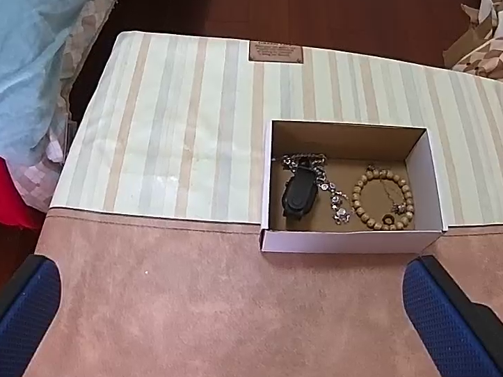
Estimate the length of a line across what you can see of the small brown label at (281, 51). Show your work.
Physical size ≈ 7.5 cm
Opposite edges: (249, 50), (303, 53)
Size in pixels = sqrt((303 - 249)^2 + (53 - 50)^2) = 54 px
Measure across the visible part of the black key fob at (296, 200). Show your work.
Physical size ≈ 5.5 cm
Opposite edges: (290, 219), (309, 169)
Size in pixels = sqrt((309 - 290)^2 + (219 - 169)^2) = 53 px
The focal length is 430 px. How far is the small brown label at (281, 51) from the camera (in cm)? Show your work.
Distance = focal length * physical size / size in pixels = 430 * 7.5 / 54 = 59.7 cm
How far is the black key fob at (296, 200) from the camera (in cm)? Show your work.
Distance = focal length * physical size / size in pixels = 430 * 5.5 / 53 = 44.6 cm
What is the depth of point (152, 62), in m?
0.58
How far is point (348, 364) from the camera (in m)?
0.36
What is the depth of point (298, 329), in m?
0.39
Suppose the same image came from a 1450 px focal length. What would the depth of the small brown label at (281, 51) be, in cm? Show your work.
Distance = focal length * physical size / size in pixels = 1450 * 7.5 / 54 = 201.4 cm
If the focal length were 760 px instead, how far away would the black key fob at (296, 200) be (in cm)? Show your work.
Distance = focal length * physical size / size in pixels = 760 * 5.5 / 53 = 78.9 cm
